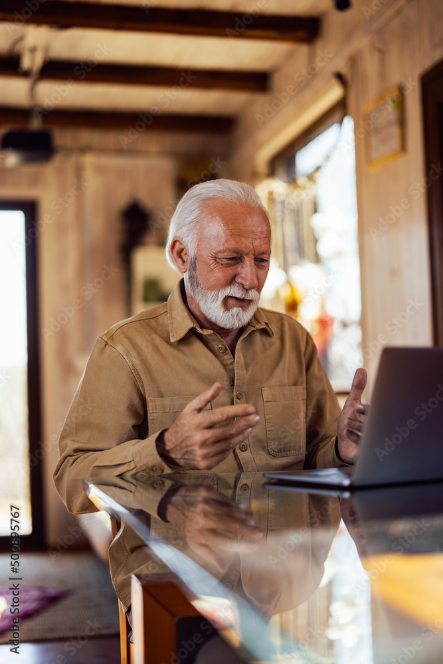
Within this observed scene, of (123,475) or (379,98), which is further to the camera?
(379,98)

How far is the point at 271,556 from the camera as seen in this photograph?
740mm

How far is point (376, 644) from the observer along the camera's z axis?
52 centimetres

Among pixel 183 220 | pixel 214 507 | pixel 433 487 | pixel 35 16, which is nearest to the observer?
pixel 214 507

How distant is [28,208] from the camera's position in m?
5.53

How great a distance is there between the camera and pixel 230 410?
49.0 inches

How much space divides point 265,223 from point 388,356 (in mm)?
858

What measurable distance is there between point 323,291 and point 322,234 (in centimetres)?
34

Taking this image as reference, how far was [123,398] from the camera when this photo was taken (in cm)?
165

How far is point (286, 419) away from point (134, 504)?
81 centimetres

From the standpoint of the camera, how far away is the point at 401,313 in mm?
3025

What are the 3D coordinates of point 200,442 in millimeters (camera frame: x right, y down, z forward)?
(-39, 209, 1271)

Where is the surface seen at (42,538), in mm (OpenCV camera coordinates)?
(-1442, 1658, 5418)

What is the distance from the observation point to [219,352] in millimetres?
1813

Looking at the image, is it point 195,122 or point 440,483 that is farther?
point 195,122

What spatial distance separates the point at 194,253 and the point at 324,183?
2.41 metres

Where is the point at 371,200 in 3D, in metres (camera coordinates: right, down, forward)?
(0.74, -0.65, 3.30)

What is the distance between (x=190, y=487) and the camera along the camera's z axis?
121cm

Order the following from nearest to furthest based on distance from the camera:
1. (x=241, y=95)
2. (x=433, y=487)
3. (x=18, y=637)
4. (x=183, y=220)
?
1. (x=433, y=487)
2. (x=183, y=220)
3. (x=18, y=637)
4. (x=241, y=95)

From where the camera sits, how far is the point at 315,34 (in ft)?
12.7

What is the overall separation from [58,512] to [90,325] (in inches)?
60.0

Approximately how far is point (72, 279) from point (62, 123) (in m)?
1.24

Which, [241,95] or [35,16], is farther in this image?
[241,95]
